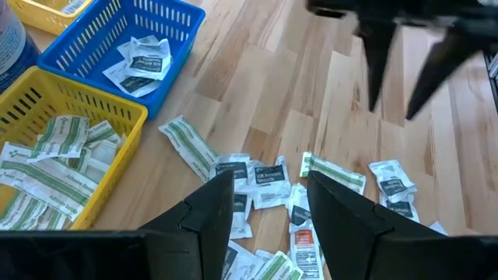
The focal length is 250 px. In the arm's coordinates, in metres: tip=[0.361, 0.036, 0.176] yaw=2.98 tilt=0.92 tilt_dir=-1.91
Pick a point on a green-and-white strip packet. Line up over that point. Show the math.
Green-and-white strip packet: pixel (353, 180)
Where the gripper would land: (223, 247)
Gap right in the picture ≈ 0.157 m
Gap up in the picture ≈ 0.081 m
Picture right, in the arm's axes = (cos(yaw), sin(yaw)) = (cos(2.98), sin(2.98)) = (-0.987, 0.161)
Picture up, in the arm's axes = (-sin(yaw), cos(yaw)) = (-0.161, -0.987)
Move = gap right * picture right + gap up * picture up = 0.157 * (-0.987, 0.161) + 0.081 * (-0.161, -0.987) = (-0.168, -0.055) m
Target = tip + move = (0.361, 0.036) + (-0.168, -0.055) = (0.193, -0.019) m
Length of the move = sqrt((-0.168)^2 + (-0.055)^2) = 0.177 m
Lined up before the move (within 0.02 m)? 0.177 >= 0.02, so no
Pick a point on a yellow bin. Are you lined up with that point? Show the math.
Yellow bin: pixel (43, 96)
Where the gripper would land: (223, 247)
Gap right in the picture ≈ -0.188 m
Gap up in the picture ≈ 0.123 m
Picture right, in the arm's axes = (cos(yaw), sin(yaw)) = (cos(2.98), sin(2.98)) = (-0.987, 0.161)
Picture up, in the arm's axes = (-sin(yaw), cos(yaw)) = (-0.161, -0.987)
Move = gap right * picture right + gap up * picture up = -0.188 * (-0.987, 0.161) + 0.123 * (-0.161, -0.987) = (0.166, -0.152) m
Target = tip + move = (0.361, 0.036) + (0.166, -0.152) = (0.527, -0.116) m
Length of the move = sqrt(0.166^2 + (-0.152)^2) = 0.225 m
Lined up (within 0.02 m)? 0.225 >= 0.02, so no
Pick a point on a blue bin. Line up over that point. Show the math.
Blue bin: pixel (82, 53)
Where the gripper would land: (223, 247)
Gap right in the picture ≈ -0.172 m
Gap up in the picture ≈ 0.184 m
Picture right, in the arm's axes = (cos(yaw), sin(yaw)) = (cos(2.98), sin(2.98)) = (-0.987, 0.161)
Picture up, in the arm's axes = (-sin(yaw), cos(yaw)) = (-0.161, -0.987)
Move = gap right * picture right + gap up * picture up = -0.172 * (-0.987, 0.161) + 0.184 * (-0.161, -0.987) = (0.140, -0.209) m
Target = tip + move = (0.361, 0.036) + (0.140, -0.209) = (0.501, -0.173) m
Length of the move = sqrt(0.140^2 + (-0.209)^2) = 0.252 m
Lined up before the move (within 0.02 m)? 0.252 >= 0.02, so no
